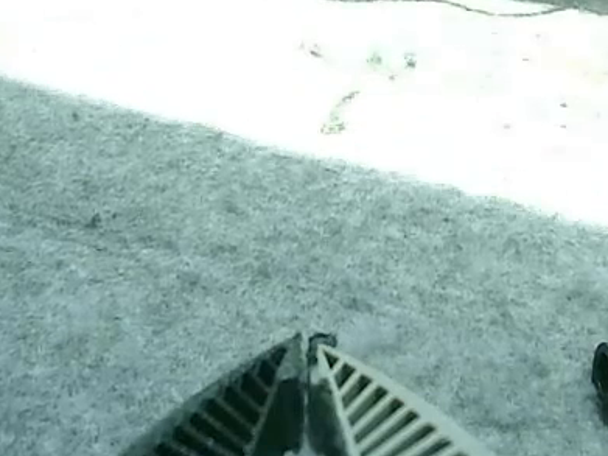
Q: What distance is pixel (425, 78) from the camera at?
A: ~29.0cm
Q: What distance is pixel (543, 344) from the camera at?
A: ~21.3cm
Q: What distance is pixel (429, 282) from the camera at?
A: ~22.8cm
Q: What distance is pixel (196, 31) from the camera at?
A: ~30.9cm
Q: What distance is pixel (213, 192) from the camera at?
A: ~25.2cm
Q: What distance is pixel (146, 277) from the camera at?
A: ~23.0cm
